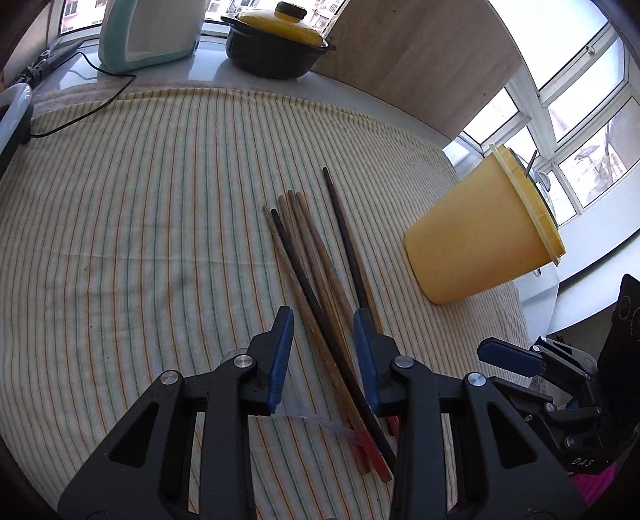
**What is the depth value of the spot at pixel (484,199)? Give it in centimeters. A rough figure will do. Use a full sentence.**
From the lens, the spot at pixel (484,199) is about 16 cm away.

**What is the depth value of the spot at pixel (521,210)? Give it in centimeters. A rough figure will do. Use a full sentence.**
From the lens, the spot at pixel (521,210) is about 13 cm away.

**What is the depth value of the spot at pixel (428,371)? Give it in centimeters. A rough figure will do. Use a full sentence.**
From the lens, the spot at pixel (428,371) is about 7 cm away.

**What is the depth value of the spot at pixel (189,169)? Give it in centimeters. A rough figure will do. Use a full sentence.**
From the lens, the spot at pixel (189,169) is about 16 cm away.

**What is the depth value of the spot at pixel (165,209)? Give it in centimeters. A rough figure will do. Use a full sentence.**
From the lens, the spot at pixel (165,209) is about 14 cm away.

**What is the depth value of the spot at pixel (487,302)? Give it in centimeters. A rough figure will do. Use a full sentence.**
From the lens, the spot at pixel (487,302) is about 30 cm away.

